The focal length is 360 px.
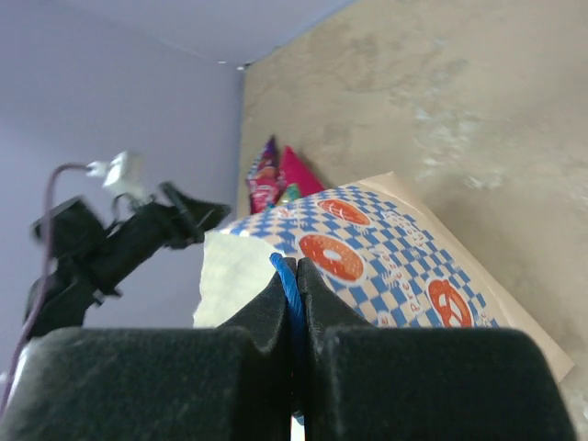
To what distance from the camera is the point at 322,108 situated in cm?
69.1

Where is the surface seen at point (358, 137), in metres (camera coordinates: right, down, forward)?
(0.100, -0.150, 0.616)

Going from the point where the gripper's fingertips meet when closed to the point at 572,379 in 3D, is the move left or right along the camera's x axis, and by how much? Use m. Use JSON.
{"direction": "right", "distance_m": 0.282}

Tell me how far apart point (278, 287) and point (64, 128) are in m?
0.809

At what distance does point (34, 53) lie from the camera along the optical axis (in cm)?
69.5

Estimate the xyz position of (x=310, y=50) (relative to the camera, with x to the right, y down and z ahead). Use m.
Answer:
(0.020, -0.355, 0.730)

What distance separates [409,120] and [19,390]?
568 mm

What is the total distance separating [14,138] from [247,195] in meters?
0.478

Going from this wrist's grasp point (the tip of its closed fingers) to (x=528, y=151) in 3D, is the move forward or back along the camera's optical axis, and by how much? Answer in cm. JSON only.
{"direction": "forward", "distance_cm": 26.0}

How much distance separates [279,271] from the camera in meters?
0.123

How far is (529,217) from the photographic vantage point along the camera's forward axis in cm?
40.7

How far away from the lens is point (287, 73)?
79.1 centimetres

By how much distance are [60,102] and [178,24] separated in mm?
299

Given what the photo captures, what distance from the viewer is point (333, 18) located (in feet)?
2.229

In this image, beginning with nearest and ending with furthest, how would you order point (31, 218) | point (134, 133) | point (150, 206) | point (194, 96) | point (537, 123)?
point (537, 123), point (150, 206), point (31, 218), point (134, 133), point (194, 96)

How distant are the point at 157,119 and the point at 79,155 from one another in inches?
7.41

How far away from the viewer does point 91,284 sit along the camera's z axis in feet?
1.451

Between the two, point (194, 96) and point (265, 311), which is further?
point (194, 96)

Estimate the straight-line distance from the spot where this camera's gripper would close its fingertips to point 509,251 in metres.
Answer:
0.368

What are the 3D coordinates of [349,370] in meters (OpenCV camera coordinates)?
(0.004, 0.013, 0.032)

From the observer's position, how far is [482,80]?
0.455 meters

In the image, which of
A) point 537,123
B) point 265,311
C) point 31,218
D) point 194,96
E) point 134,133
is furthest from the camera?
point 194,96

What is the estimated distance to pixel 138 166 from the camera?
1.621 ft

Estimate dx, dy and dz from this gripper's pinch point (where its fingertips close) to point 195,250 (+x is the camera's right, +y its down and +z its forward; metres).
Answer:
(-0.260, 0.046, 0.747)

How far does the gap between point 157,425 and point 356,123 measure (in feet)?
2.072
